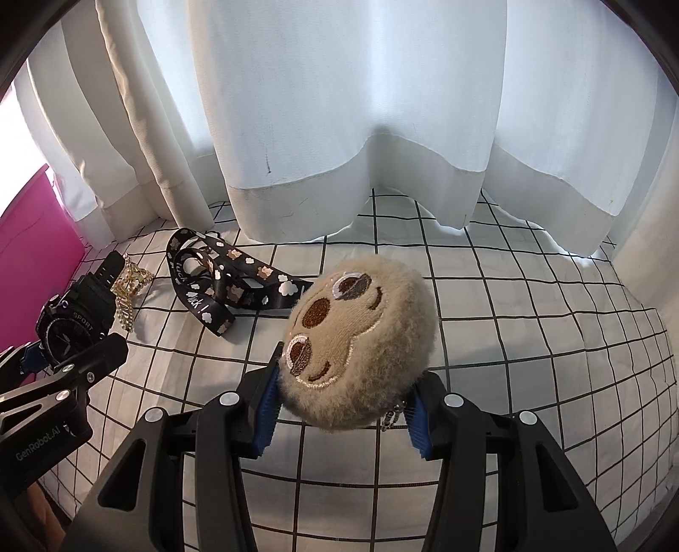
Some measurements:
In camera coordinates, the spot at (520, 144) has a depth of 188 millimeters.
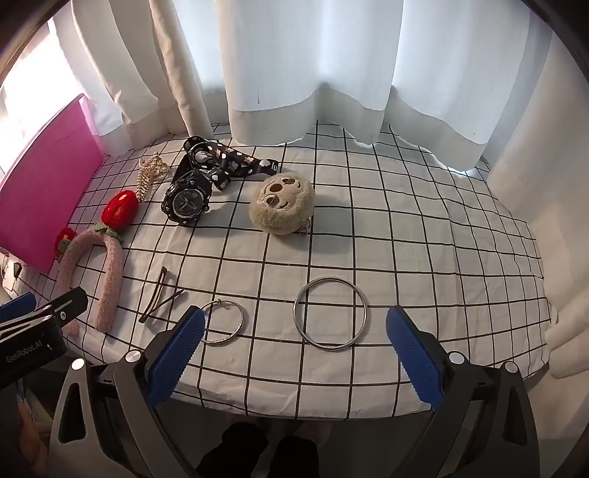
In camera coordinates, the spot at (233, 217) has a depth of 261 millimeters.
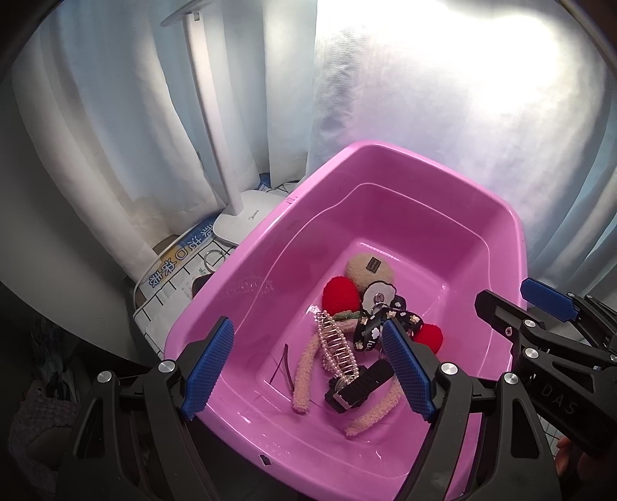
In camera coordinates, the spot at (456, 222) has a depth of 285 millimeters.
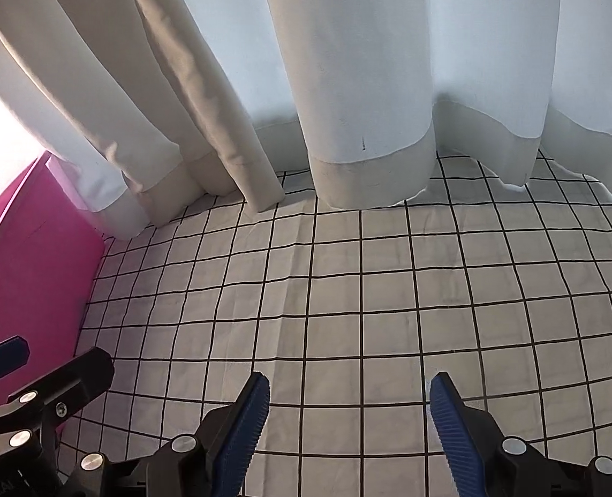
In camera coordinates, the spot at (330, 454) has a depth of 207 millimeters.
